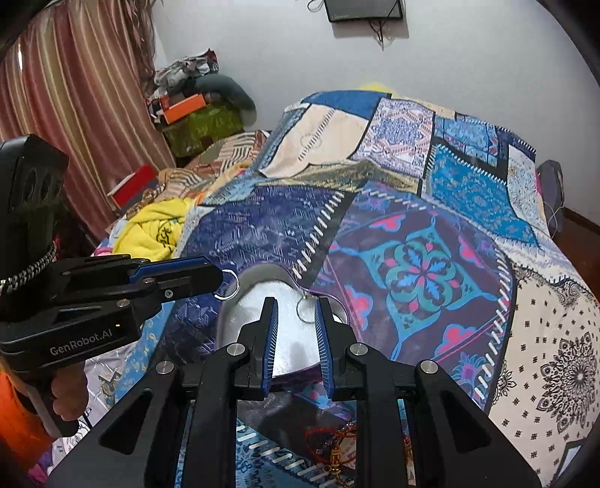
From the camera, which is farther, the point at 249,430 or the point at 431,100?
the point at 431,100

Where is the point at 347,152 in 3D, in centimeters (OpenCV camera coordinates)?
(12.5, -21.7, 48.4)

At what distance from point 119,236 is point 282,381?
1.750 ft

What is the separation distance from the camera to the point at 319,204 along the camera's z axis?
0.839ft

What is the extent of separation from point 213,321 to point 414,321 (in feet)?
0.584

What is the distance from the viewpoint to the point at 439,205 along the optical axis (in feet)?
0.888

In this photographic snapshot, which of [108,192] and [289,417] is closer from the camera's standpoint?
[289,417]

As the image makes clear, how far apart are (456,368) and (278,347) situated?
0.147 m

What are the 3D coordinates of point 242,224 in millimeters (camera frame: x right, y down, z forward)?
(-59, -28, 266)

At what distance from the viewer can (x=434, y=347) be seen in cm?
14.8

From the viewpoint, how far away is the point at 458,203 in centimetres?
32.7

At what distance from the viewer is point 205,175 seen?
0.896 metres

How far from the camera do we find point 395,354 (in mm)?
156

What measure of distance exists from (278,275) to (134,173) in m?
1.203

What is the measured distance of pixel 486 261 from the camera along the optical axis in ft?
0.562

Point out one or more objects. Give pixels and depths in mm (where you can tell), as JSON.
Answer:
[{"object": "shallow heart-shaped box", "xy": [240, 280], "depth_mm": 188}, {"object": "thin hoop", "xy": [306, 311]}]

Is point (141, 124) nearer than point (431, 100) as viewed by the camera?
No

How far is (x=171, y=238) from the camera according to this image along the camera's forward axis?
1.482 feet
